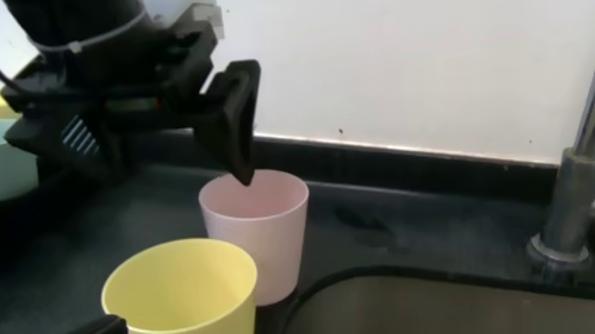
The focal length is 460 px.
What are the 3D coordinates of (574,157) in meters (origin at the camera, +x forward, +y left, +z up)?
(0.353, -0.228, 0.009)

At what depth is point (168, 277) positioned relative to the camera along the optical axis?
0.274 m

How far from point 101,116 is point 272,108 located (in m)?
0.279

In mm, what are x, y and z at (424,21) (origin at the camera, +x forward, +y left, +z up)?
(447, -126, 143)

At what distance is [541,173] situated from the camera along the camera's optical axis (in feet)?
1.496

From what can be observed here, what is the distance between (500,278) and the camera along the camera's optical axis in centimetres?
36.1

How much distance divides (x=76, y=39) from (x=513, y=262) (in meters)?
0.359

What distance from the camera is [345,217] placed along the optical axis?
0.460 m

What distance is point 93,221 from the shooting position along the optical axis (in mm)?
467

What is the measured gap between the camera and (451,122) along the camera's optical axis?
1.567 ft

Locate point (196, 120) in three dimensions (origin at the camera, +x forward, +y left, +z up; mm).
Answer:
(249, 52, 24)

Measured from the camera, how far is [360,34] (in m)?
0.468

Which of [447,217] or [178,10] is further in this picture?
[447,217]

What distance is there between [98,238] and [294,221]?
219 mm

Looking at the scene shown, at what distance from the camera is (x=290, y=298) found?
0.351 m

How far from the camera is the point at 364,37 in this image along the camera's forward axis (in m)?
0.467

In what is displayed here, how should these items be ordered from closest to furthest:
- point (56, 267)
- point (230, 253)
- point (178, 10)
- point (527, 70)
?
point (230, 253) → point (178, 10) → point (56, 267) → point (527, 70)

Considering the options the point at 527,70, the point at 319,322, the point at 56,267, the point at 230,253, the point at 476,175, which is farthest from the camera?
the point at 476,175

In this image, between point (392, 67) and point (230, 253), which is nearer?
point (230, 253)

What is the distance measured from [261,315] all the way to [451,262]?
171mm

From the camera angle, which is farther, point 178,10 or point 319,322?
point 319,322

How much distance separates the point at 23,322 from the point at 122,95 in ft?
0.674

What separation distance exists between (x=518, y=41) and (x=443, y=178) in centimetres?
15.7
